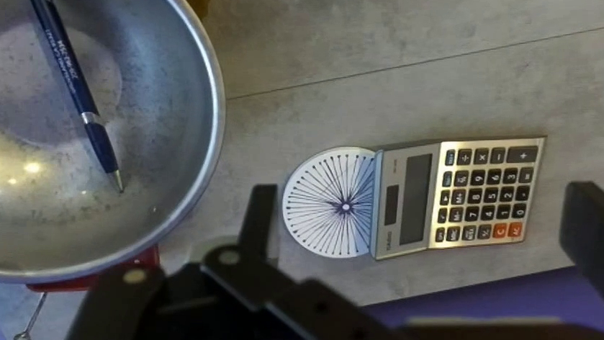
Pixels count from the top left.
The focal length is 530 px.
| white patterned disc (x, y) | column 325, row 204 |
| estimated 3D distance, the point at column 47, row 197 to the point at column 476, row 216 | 32 cm |
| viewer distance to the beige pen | not in the image |
| the dark blue pen z-depth | 32 cm |
| the point at column 337, row 133 distance from viewpoint | 41 cm |
